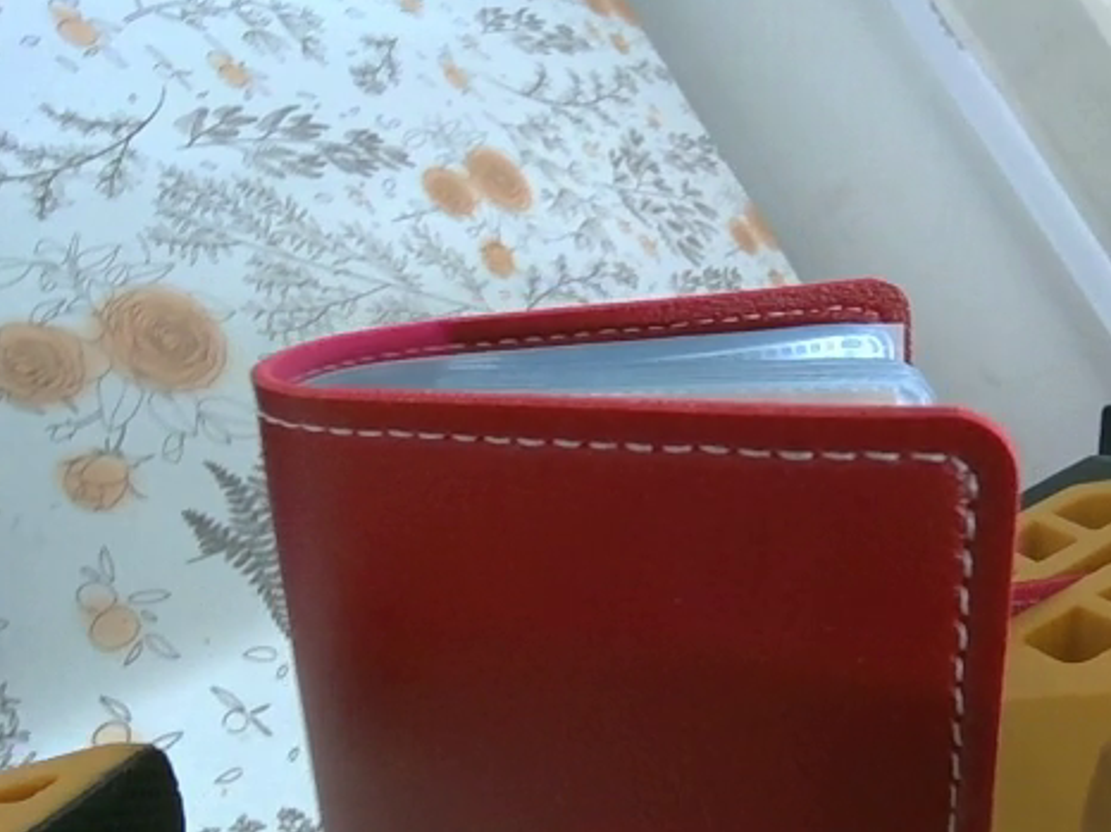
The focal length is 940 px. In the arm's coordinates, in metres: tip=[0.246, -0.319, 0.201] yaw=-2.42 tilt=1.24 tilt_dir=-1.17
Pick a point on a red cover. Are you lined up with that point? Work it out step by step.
Red cover: pixel (637, 652)
Where the gripper would land if lowered vertically: (629, 786)
Gap right in the picture ≈ -0.008 m
Gap up in the picture ≈ 0.007 m
Picture right, in the arm's axes = (cos(yaw), sin(yaw)) = (cos(-2.42), sin(-2.42)) = (-0.751, -0.661)
Picture up, in the arm's axes = (-sin(yaw), cos(yaw)) = (0.661, -0.751)
Move = gap right · picture right + gap up · picture up = -0.008 · (-0.751, -0.661) + 0.007 · (0.661, -0.751) = (0.011, 0.000) m
Target = tip + move = (0.246, -0.319) + (0.011, 0.000) = (0.257, -0.319) m
Distance to move = √(0.011² + 0.000²) = 0.011 m
Lined up (within 0.02 m)? 0.011 < 0.02, so yes
